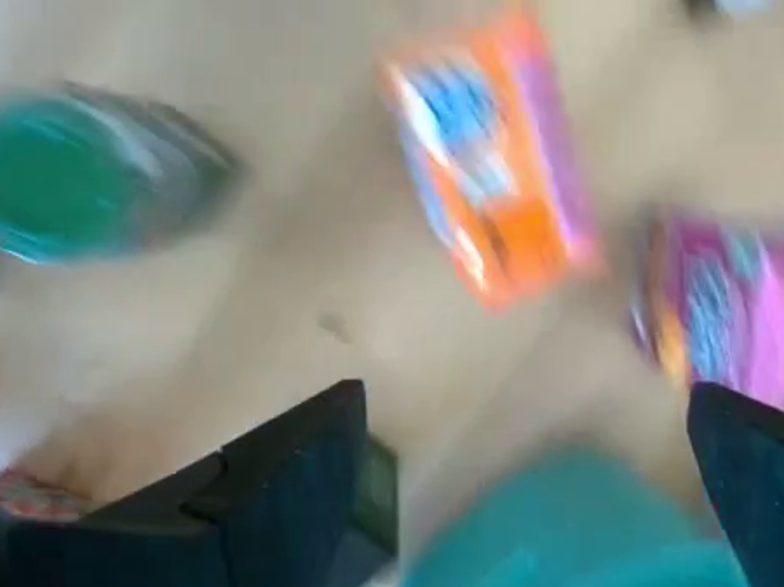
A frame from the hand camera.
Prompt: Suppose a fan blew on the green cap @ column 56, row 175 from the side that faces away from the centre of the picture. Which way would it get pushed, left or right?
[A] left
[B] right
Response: B

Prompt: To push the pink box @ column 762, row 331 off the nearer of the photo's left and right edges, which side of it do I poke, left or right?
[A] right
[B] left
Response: B

